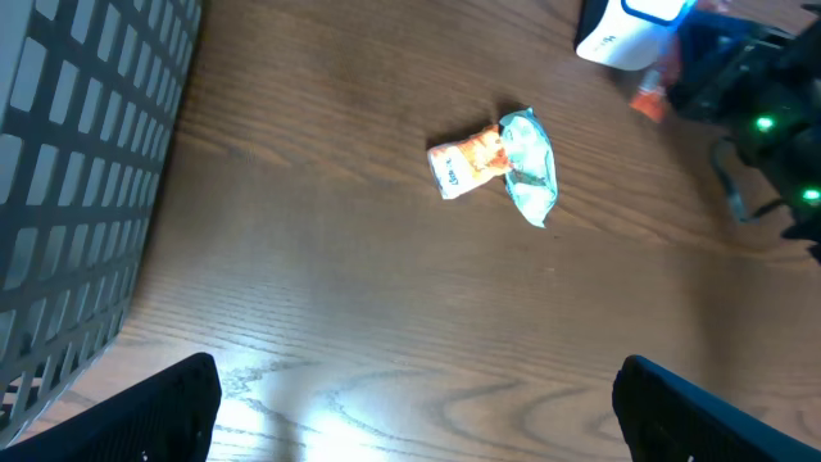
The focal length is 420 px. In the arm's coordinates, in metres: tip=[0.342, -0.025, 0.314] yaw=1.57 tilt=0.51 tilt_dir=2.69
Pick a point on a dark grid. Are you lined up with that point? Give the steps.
Dark grid: pixel (64, 297)
Spot straight below the gripper: (332, 265)
Offset right in the picture ≈ -0.148 m
Offset up in the picture ≈ -0.003 m
Picture right, in the arm's axes = (cos(yaw), sin(yaw)) = (cos(1.57), sin(1.57)) = (0.001, 1.000)
Picture up, in the arm's axes = (-sin(yaw), cos(yaw)) = (-1.000, 0.001)
Move = offset right · picture right + offset up · picture up = -0.148 · (0.001, 1.000) + (-0.003) · (-1.000, 0.001) = (0.003, -0.148) m
Goal = tip + move = (0.342, -0.025) + (0.003, -0.148) = (0.345, -0.173) m
Length of the move = √(0.003² + (-0.148)²) = 0.148 m
Lined up (within 0.02 m)? 0.148 ≥ 0.02, so no
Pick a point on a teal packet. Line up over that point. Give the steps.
Teal packet: pixel (531, 181)
Spot straight below the gripper: (332, 265)
Offset right in the picture ≈ 0.191 m
Offset up in the picture ≈ 0.086 m
Picture right, in the arm's axes = (cos(yaw), sin(yaw)) = (cos(1.57), sin(1.57)) = (0.001, 1.000)
Picture up, in the arm's axes = (-sin(yaw), cos(yaw)) = (-1.000, 0.001)
Move = offset right · picture right + offset up · picture up = 0.191 · (0.001, 1.000) + 0.086 · (-1.000, 0.001) = (-0.086, 0.191) m
Goal = tip + move = (0.342, -0.025) + (-0.086, 0.191) = (0.256, 0.166) m
Length of the move = √((-0.086)² + 0.191²) = 0.209 m
Lined up before the move (within 0.02 m)? 0.209 ≥ 0.02, so no
